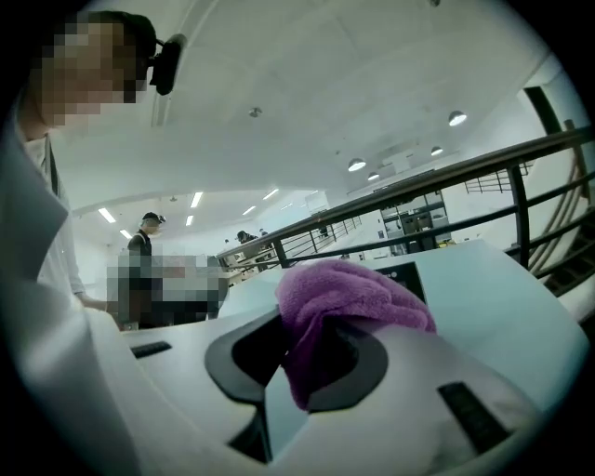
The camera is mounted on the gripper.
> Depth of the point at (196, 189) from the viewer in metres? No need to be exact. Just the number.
2.1
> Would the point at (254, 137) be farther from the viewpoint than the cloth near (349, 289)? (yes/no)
yes
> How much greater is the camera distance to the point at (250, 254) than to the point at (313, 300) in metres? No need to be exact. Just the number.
2.6
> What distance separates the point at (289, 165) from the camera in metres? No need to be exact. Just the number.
3.4
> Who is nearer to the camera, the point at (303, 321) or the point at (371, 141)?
point at (303, 321)
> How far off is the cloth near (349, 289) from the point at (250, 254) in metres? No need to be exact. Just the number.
2.8
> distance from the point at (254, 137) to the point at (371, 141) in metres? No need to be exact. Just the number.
3.5
